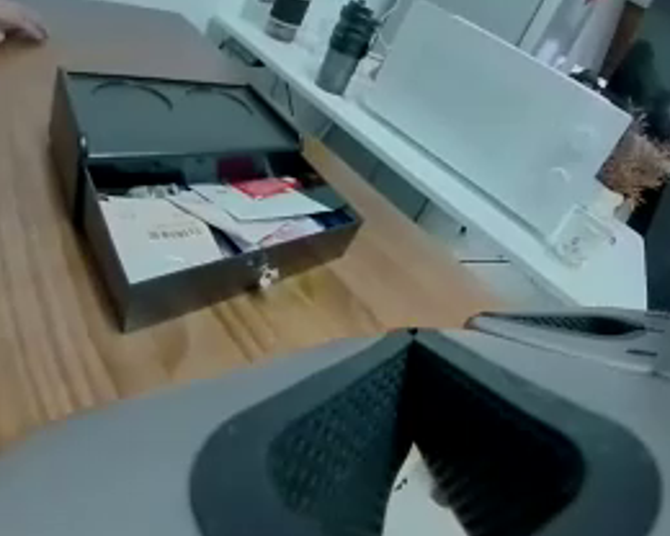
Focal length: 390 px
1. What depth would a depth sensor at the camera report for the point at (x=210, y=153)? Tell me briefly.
Roughly 36.2 cm from the viewpoint.
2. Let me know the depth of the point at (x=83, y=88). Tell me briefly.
Maybe 33.3 cm.
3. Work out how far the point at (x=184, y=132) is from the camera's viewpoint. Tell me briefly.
Estimated at 36.3 cm.
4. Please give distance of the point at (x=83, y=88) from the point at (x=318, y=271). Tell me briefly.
Looks like 29.7 cm.
